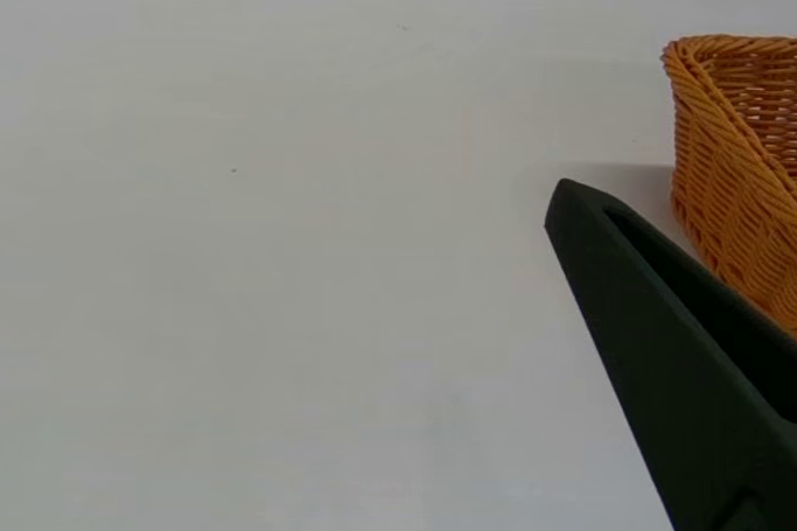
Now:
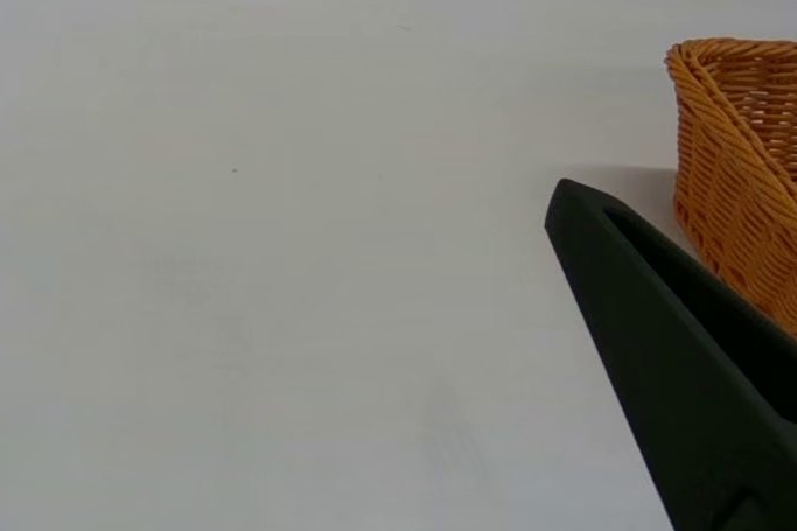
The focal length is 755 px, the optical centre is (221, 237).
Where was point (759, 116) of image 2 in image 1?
[755, 112]
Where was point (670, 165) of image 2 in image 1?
[667, 161]
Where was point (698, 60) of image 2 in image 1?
[694, 56]
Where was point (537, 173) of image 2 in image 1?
[534, 173]
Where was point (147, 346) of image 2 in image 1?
[147, 345]
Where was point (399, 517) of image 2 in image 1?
[399, 513]
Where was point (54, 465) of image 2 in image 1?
[55, 463]
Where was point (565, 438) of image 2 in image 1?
[564, 434]
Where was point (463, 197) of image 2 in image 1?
[462, 195]
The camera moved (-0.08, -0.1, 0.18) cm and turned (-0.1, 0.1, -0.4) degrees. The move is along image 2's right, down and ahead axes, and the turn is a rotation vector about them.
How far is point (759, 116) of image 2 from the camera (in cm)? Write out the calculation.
Match in image 1: (755, 112)
Lens distortion: small
Without the rotation = (755, 112) rotated by (0.1, -0.1, 0.4) degrees = (754, 115)
Shift in x = 754 − 759 = -5 px, too small to triangulate
Depth by eye ≈ 44.2 cm
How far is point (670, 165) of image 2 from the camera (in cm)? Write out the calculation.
Match in image 1: (667, 161)
Lens distortion: small
Without the rotation = (667, 161) rotated by (0.1, -0.1, 0.4) degrees = (666, 163)
Shift in x = 666 − 670 = -4 px, too small to triangulate
Depth by eye ≈ 49.3 cm
